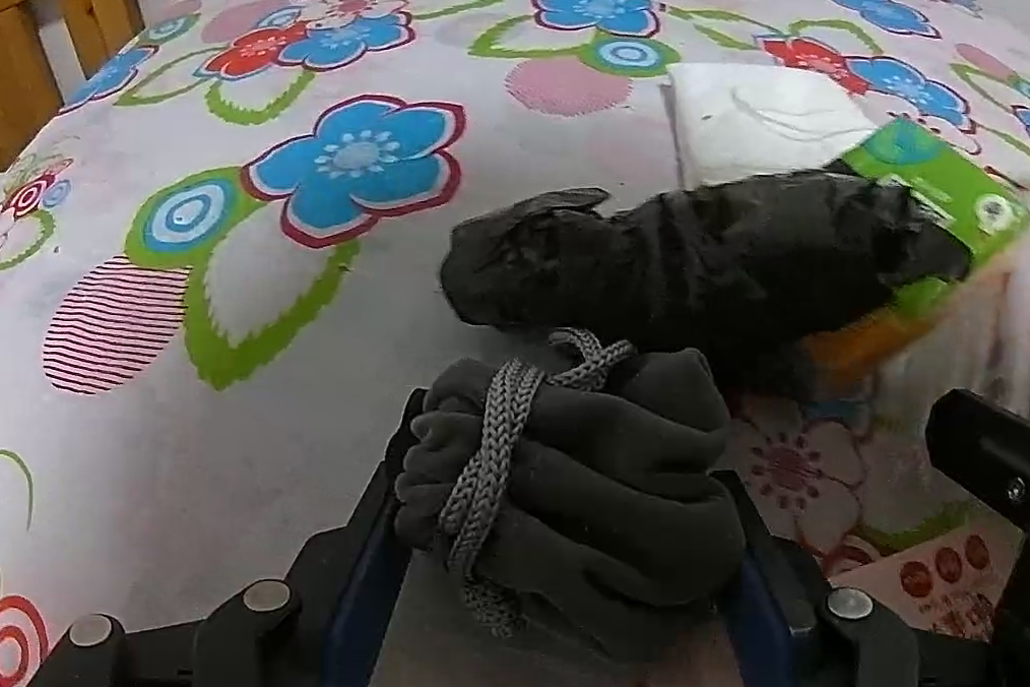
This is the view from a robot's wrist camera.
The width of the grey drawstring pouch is 5.3cm.
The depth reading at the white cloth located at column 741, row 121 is 19.5cm.
